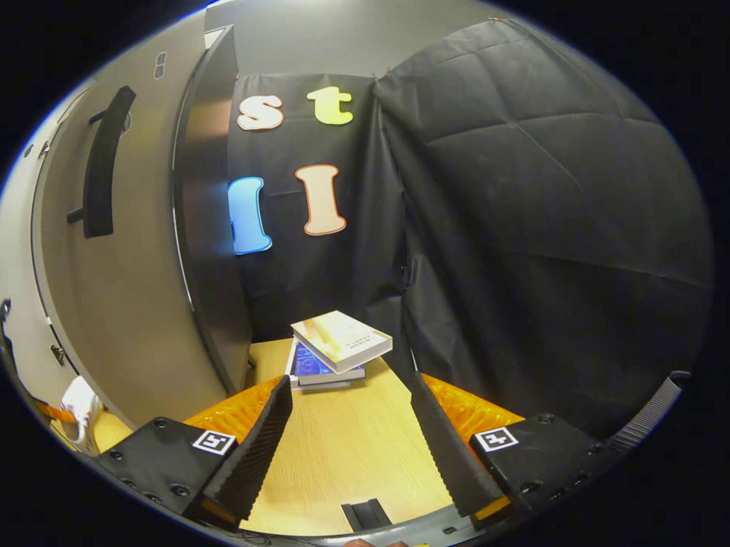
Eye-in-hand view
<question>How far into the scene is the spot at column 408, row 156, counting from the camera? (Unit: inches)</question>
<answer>31 inches</answer>
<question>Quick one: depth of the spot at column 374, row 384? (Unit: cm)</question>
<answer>52 centimeters</answer>
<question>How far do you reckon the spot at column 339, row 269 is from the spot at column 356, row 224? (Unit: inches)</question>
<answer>8 inches</answer>
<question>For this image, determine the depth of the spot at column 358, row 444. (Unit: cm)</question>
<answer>34 centimeters</answer>
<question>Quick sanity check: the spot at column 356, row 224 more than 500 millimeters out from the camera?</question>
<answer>Yes</answer>
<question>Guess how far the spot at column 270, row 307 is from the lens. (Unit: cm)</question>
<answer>81 centimeters</answer>
